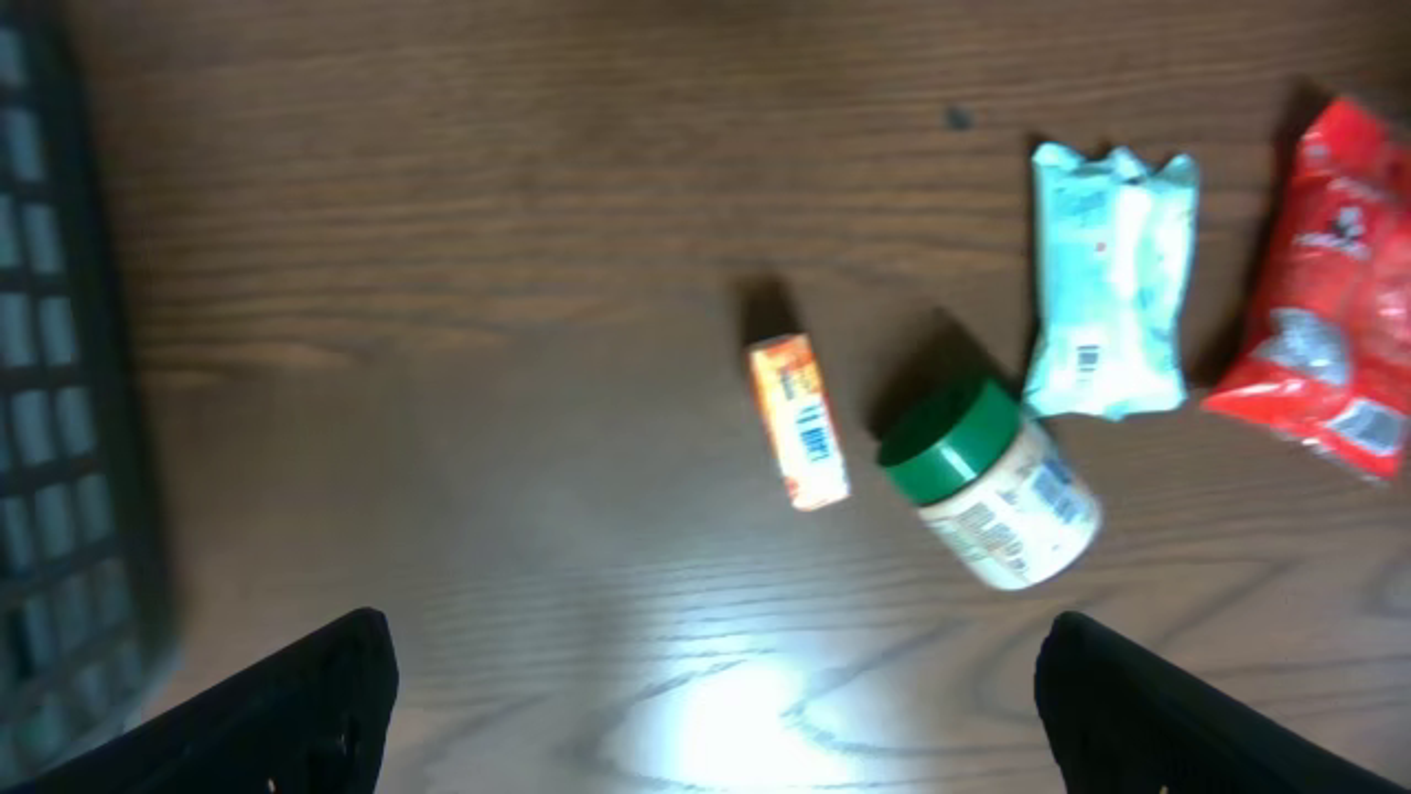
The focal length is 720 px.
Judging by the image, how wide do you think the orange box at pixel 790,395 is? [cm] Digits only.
2.7

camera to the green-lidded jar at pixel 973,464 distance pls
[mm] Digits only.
302

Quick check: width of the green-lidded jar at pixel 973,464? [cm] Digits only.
6.3

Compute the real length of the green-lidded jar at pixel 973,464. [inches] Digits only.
3.7

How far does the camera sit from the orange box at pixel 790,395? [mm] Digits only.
307

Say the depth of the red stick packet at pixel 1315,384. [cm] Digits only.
34.1

